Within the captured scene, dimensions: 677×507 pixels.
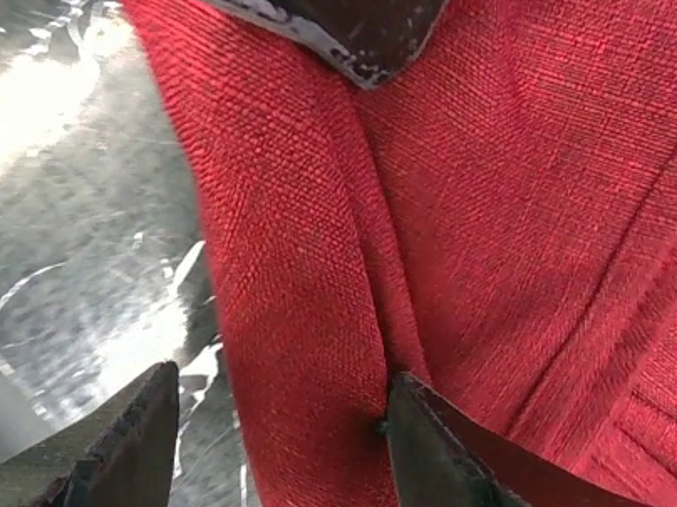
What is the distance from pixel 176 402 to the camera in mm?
148

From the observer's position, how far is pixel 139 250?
15.5cm

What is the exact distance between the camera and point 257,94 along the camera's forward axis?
0.124m

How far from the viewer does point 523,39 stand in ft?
0.474

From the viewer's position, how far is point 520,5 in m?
0.143

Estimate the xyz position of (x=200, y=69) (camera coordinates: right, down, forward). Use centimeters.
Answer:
(-2.6, -3.4, 12.2)

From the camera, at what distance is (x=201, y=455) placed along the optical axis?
0.546 ft

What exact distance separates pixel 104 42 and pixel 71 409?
91 mm

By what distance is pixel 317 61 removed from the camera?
12.8cm

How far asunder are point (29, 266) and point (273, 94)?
7.8cm

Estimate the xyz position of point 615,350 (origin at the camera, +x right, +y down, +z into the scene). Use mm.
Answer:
(65, 23, 158)

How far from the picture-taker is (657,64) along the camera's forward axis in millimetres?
146

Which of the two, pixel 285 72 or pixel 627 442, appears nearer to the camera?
pixel 285 72

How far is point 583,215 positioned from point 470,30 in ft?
0.156

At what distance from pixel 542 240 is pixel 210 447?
3.79 inches

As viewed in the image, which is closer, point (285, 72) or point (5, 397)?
point (285, 72)

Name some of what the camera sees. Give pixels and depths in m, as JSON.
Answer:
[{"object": "napkin", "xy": [545, 196], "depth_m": 0.151}]
